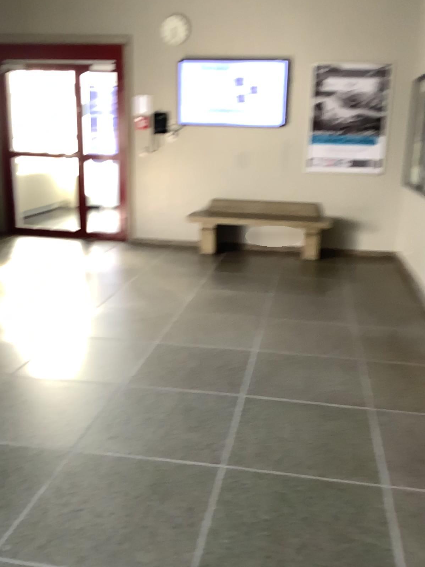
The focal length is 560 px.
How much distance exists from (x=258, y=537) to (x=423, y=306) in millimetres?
3201

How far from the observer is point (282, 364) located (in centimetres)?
349

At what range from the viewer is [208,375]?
3.32m

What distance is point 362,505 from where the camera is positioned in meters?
2.20

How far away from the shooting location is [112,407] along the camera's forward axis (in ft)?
9.63

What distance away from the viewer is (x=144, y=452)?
2.54 m

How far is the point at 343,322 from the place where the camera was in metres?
4.28

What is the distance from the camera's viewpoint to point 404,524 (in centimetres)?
211

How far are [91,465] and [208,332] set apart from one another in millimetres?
1677

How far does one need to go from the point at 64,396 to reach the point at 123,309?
1478 millimetres

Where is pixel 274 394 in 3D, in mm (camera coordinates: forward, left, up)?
(3107, -343, -609)

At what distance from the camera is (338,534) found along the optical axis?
2049 millimetres

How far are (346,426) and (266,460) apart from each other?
525 mm

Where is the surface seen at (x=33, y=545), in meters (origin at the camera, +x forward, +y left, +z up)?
(1.97, 0.62, -0.90)

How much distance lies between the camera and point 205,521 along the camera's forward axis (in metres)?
2.10

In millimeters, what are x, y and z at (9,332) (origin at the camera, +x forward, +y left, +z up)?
(3972, 1424, -345)
